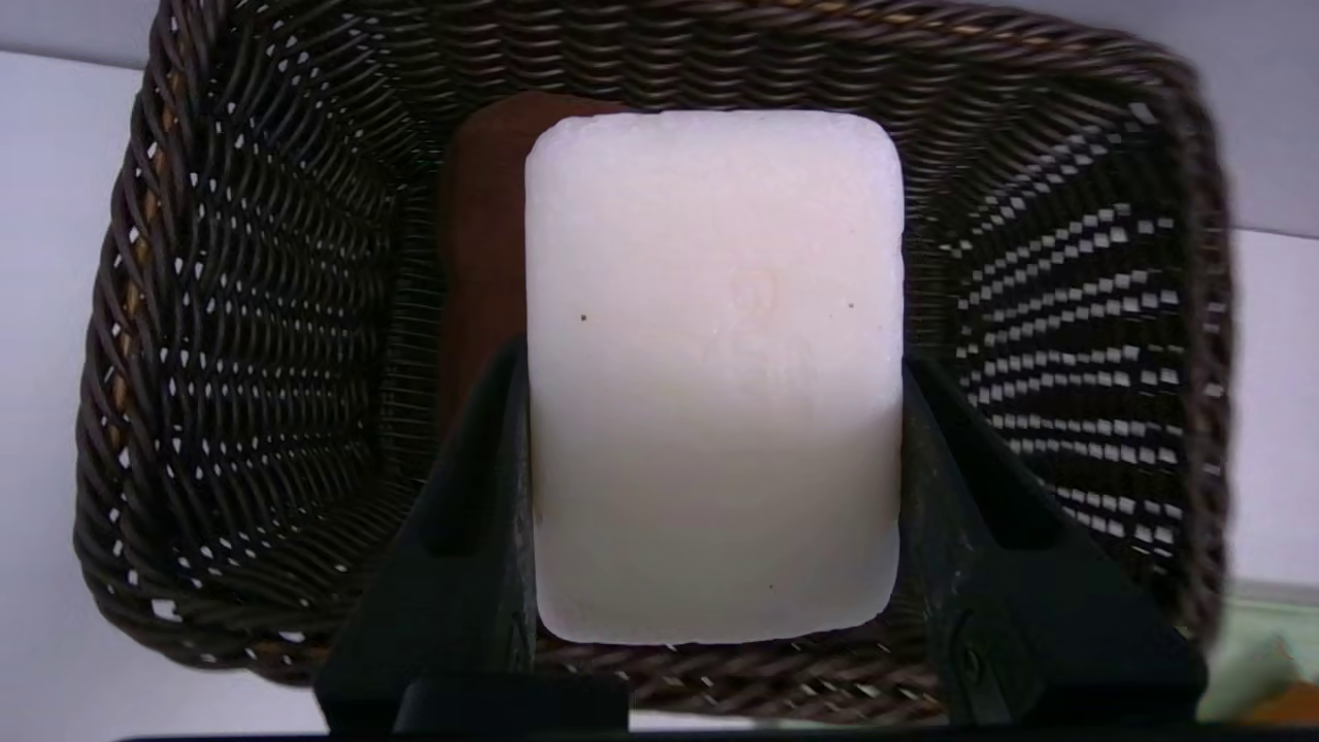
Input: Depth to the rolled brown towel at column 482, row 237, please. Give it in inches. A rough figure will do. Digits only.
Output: 10
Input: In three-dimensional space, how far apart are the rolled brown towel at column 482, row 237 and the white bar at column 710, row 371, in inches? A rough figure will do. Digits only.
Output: 7
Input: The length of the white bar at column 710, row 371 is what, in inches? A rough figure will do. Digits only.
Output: 3
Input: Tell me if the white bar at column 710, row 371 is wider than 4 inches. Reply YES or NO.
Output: NO.
